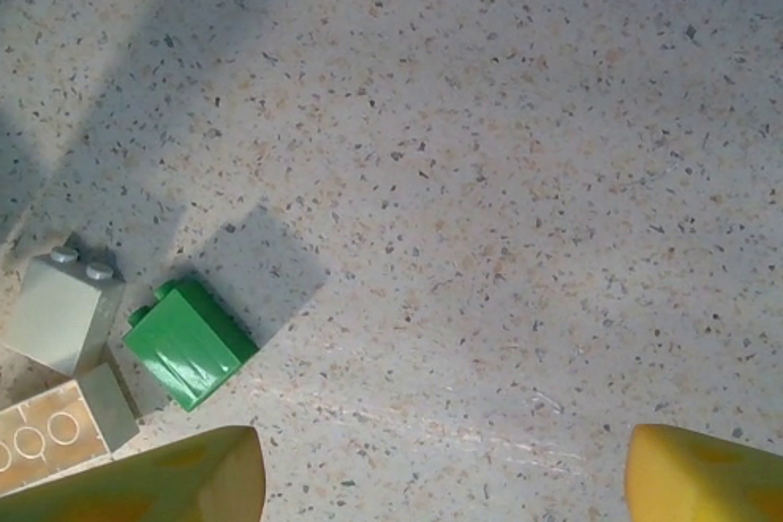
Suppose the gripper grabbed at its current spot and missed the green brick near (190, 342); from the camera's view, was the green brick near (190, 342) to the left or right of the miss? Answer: Left.
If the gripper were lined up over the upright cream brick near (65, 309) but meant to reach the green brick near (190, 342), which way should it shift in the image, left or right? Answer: Right.
